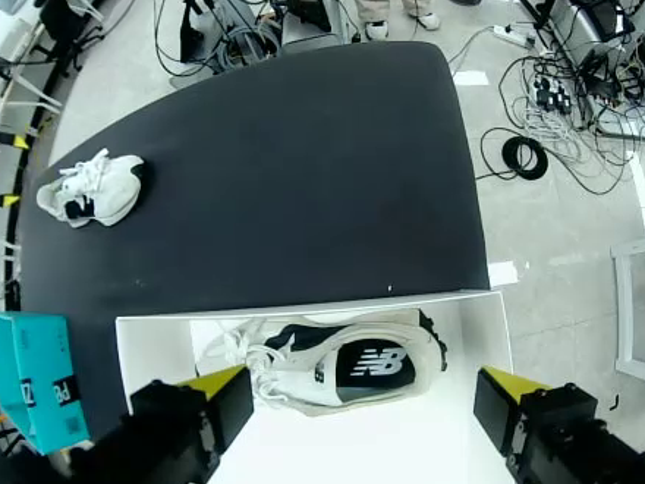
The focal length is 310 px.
(1) What's the length of the vector from the surface at 475,264 to the surface at 308,228?
Solution: ~21 cm.
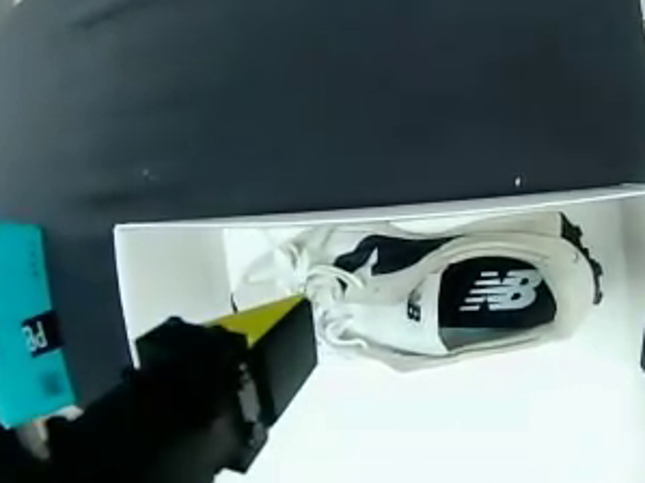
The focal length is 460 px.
(2) What's the length of the vector from the surface at 490,119 to the surface at 408,397?
Solution: ~25 cm.
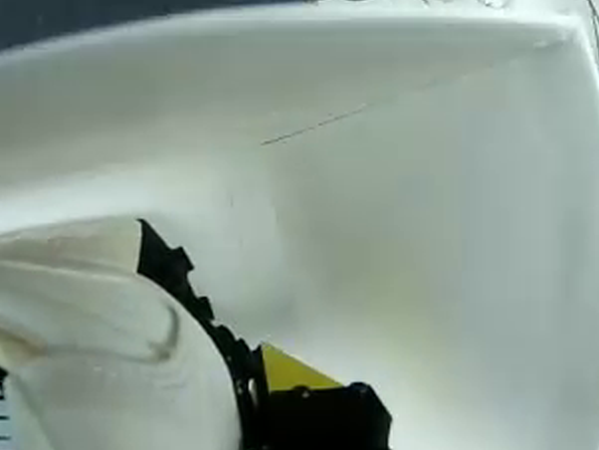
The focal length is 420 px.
(3) What's the length of the vector from the surface at 148,327 to the surface at 102,393?
Solution: ~2 cm.
